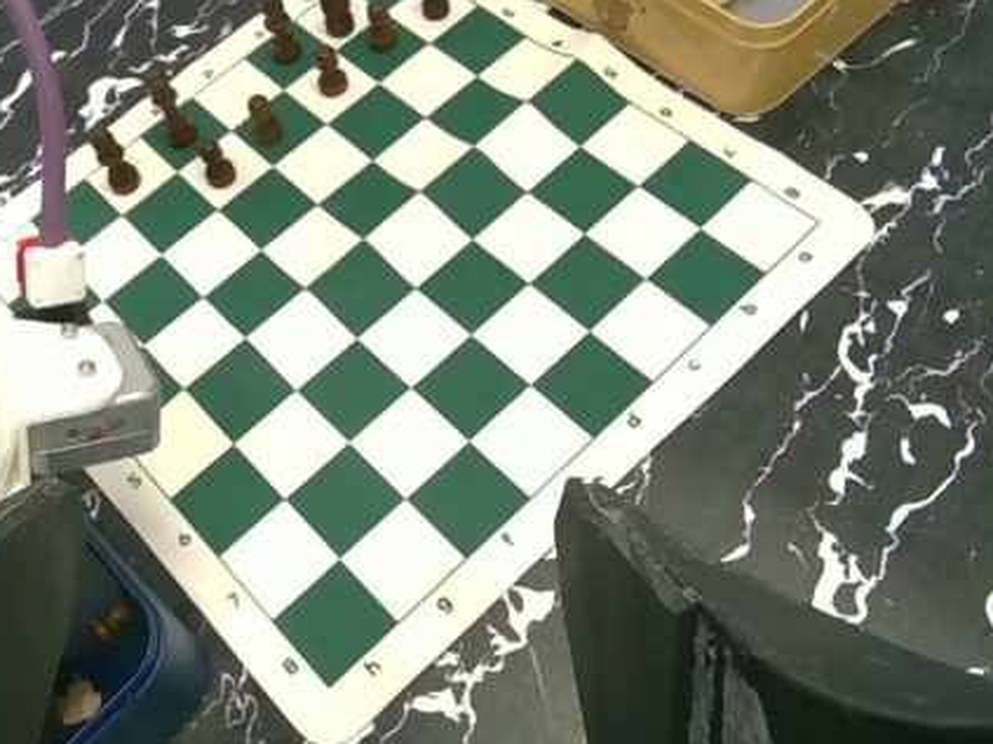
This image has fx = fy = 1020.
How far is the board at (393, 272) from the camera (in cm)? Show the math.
Physical size ≈ 33.2 cm
Edges: (133, 524), (620, 55)
Size in pixels = √((620 − 133)² + (524 − 55)²) = 676 px
Distance from the camera = focal length × physical size ÷ size in pixels = 1020 × 33.2 ÷ 676 = 50.1 cm
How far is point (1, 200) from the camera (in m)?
0.550
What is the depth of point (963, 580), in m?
0.376
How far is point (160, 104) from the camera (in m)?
0.517
